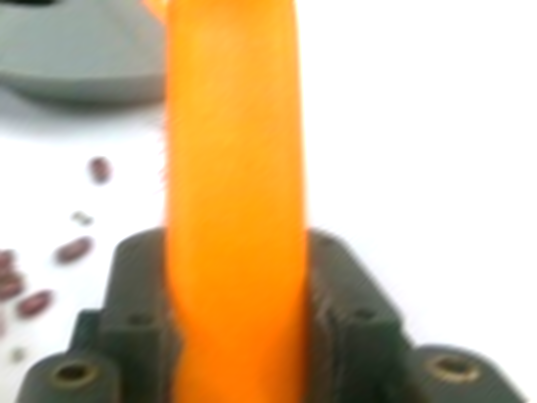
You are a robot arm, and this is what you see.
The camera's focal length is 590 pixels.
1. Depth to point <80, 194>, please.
Approximately 11.4 inches
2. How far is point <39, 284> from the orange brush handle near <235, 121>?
Approximately 7.9 inches
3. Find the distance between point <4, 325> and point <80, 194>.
Approximately 3.2 inches
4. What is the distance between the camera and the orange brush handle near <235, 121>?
Approximately 3.3 inches
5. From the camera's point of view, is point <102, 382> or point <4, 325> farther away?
Point <4, 325>
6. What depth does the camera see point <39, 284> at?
Approximately 9.9 inches
